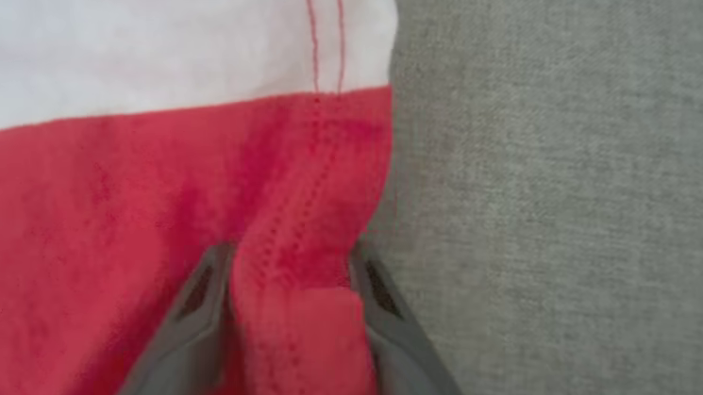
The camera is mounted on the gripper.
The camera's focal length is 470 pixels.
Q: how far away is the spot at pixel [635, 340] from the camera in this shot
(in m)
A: Somewhere near 0.096 m.
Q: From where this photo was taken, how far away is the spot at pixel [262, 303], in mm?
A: The depth is 88 mm.
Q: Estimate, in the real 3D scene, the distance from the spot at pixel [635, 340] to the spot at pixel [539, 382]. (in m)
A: About 0.021 m, straight-line.
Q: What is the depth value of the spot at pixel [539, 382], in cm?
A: About 9.4 cm from the camera.
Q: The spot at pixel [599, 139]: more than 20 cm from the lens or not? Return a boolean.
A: False
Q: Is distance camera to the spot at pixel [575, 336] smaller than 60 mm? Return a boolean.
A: False
